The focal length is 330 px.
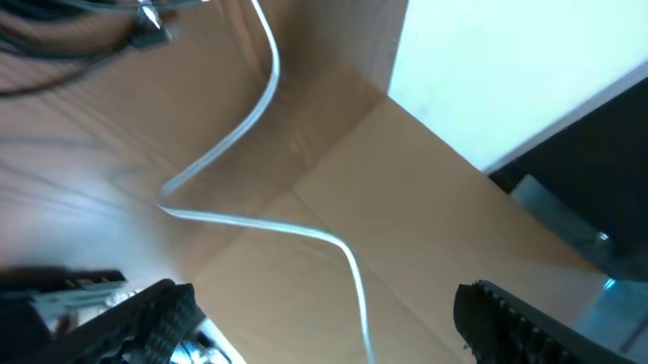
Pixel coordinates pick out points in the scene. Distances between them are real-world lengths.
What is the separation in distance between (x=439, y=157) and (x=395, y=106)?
202 millimetres

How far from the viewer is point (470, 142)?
2.788 feet

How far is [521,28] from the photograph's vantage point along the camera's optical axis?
496mm

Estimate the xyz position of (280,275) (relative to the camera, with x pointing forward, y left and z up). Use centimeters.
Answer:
(90.3, 12.4, -25.6)

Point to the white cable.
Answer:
[270,87]

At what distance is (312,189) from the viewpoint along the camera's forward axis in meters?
0.95

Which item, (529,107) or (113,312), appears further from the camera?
(529,107)

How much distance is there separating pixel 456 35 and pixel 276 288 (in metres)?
0.74

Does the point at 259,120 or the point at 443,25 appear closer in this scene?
the point at 259,120

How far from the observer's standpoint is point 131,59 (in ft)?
0.97

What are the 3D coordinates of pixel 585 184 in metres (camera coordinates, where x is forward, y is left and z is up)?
(0.723, -0.576, -0.004)

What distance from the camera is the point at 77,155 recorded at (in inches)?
12.98

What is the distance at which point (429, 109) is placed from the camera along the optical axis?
87.7 centimetres

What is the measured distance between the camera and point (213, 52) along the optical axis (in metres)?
0.36

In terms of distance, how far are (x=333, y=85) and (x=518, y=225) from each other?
632 millimetres

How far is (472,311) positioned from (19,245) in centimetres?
46.9

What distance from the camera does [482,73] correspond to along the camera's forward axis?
632 mm

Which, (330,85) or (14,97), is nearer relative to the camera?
(14,97)
